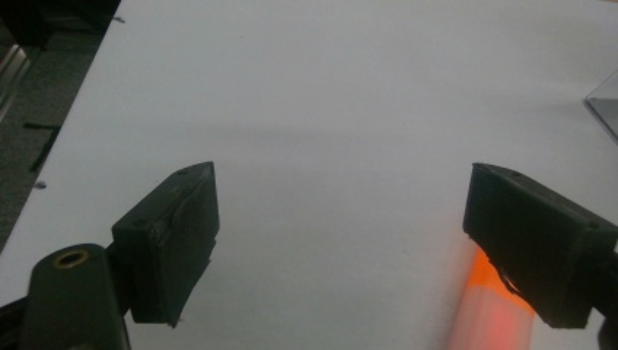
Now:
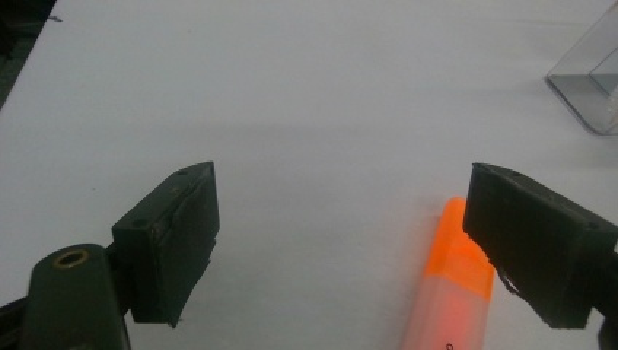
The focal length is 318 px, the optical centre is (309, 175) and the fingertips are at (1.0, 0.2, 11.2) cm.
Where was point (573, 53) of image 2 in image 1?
[615, 77]
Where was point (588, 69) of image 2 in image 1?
out of view
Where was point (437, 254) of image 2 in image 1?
[480, 266]
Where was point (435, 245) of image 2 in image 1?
[477, 257]
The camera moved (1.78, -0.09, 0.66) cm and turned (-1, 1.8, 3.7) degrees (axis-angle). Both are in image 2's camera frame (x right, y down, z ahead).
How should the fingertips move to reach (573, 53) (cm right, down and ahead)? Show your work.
Same point in image 1: (615, 77)
Lens distortion: small
With the camera's turn undone = (615, 77) rotated by (1, -1.8, -3.7) degrees = (591, 55)
Parallax in x = 591 − 573 = 18 px
Pixels from centre = 591 − 309 = 282 px
Depth = (focal length × move right − pixels from centre × move ahead) / parallax = (318 × 1.78 − 282 × 0.66) / 18 = (566.04 − 186.12) / 18 = 379.92 / 18 = 21.1 cm
Right of the camera ≈ 17.8 cm
Down from the camera ≈ -8.2 cm
From the fingertips = (right, down, depth) − fingertips = (17.8, -8.2, 21.1) − (1.0, 0.2, 11.2) = (16.8, -8.4, 9.9) cm
If I closed now, would that point be between the fingertips? no
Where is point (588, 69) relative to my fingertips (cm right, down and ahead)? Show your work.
Same point in image 1: out of view, so can't triangulate
Depth ≈ 21.1 cm
Right of the camera ≈ 18.7 cm
Down from the camera ≈ -7.1 cm
From the fingertips = (right, down, depth) − fingertips = (18.7, -7.1, 21.1) − (1.0, 0.2, 11.2) = (17.7, -7.3, 9.9) cm
If I closed now, would that point be between the fingertips? no
